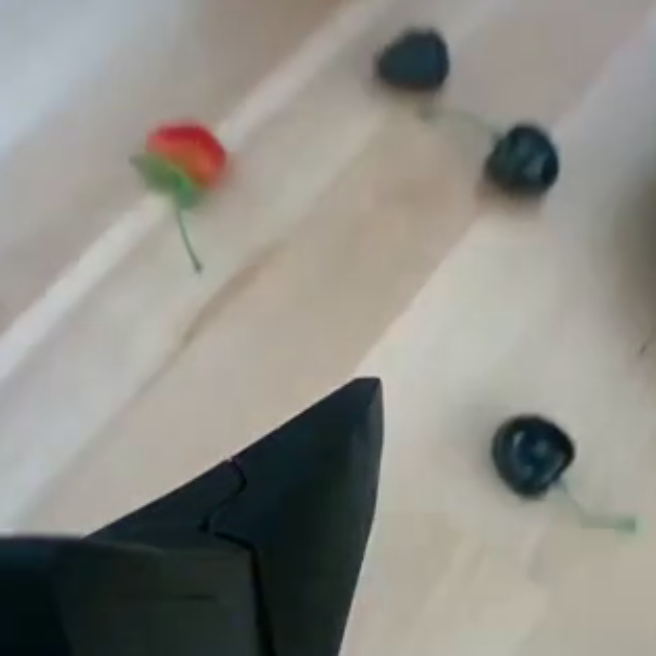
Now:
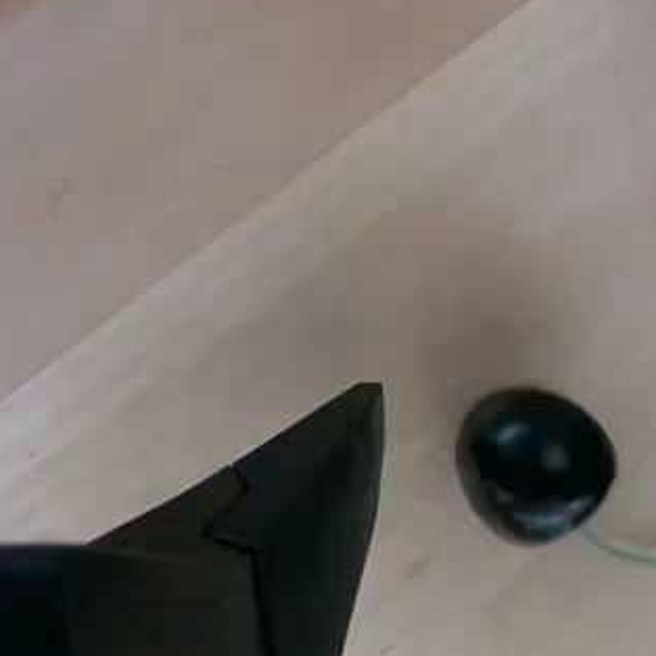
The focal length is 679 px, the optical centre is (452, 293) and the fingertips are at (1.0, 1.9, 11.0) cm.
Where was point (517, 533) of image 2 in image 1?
[525, 492]
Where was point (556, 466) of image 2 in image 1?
[541, 452]
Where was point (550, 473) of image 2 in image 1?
[538, 456]
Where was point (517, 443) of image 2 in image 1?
[513, 440]
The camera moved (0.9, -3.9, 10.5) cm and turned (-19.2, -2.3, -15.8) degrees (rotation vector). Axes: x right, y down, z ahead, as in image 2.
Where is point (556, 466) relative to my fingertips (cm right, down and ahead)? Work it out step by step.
In image 1: (541, 452)
Lens distortion: small
Corrected for the turn = (541, 452) rotated by (19.2, 2.3, 15.8) degrees = (551, 246)
Shift in y = 246 - 466 = -220 px
Pixels from centre = 246 - 293 = -47 px
Depth = (focal length · move down - pixels from centre · move ahead) / shift = (679 · (-3.9) - (-47) · 10.5) / (-220) = (-2648.1 - (-493.5)) / (-220) = -2154.6 / (-220) = 9.8 cm
Right of the camera = (x - centre x) · depth / focal length = (556 - 452) · 9.8 / 679 = 1.5 cm
Down from the camera = (y - centre y) · depth / focal length = (466 - 293) · 9.8 / 679 = 2.5 cm
From the fingertips = (right, down, depth) - fingertips = (1.5, 2.5, 9.8) - (1.0, 1.9, 11.0) = (0.5, 0.6, -1.2) cm
Between the fingers? yes
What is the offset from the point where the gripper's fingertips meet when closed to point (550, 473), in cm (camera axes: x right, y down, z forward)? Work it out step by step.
In image 1: (538, 456)
Lens distortion: small
Corrected for the turn = (538, 456) rotated by (19.2, 2.3, 15.8) degrees = (547, 249)
Shift in y = 249 - 473 = -224 px
Pixels from centre = 249 - 293 = -44 px
Depth = (focal length · move down - pixels from centre · move ahead) / shift = (679 · (-3.9) - (-44) · 10.5) / (-224) = (-2648.1 - (-462)) / (-224) = -2186.1 / (-224) = 9.8 cm
Right of the camera = (x - centre x) · depth / focal length = (550 - 452) · 9.8 / 679 = 1.4 cm
Down from the camera = (y - centre y) · depth / focal length = (473 - 293) · 9.8 / 679 = 2.6 cm
From the fingertips = (right, down, depth) - fingertips = (1.4, 2.6, 9.8) - (1.0, 1.9, 11.0) = (0.4, 0.7, -1.2) cm
Between the fingers? yes
